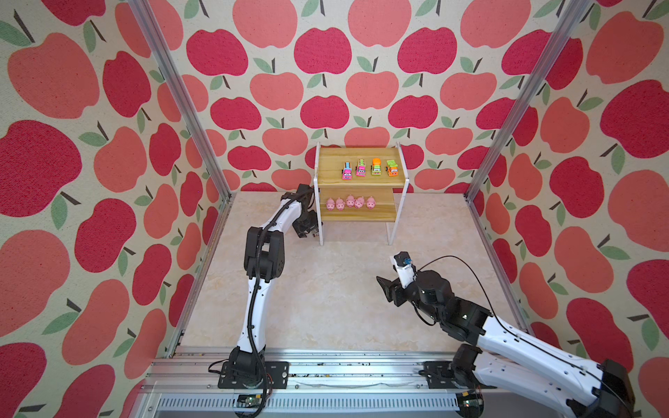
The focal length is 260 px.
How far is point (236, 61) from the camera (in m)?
0.834
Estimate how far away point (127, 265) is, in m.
0.678
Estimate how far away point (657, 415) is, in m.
0.541
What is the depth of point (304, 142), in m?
1.062
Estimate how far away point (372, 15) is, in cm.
76.1
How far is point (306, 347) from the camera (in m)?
0.809
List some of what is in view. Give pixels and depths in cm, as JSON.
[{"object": "multicolour toy car", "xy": [392, 168], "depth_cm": 80.8}]
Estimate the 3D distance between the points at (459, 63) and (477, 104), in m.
0.177
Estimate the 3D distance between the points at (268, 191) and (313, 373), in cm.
81.6
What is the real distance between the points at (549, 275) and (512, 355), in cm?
45.9
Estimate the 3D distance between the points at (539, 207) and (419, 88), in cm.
57.2
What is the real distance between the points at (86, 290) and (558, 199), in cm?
126.3
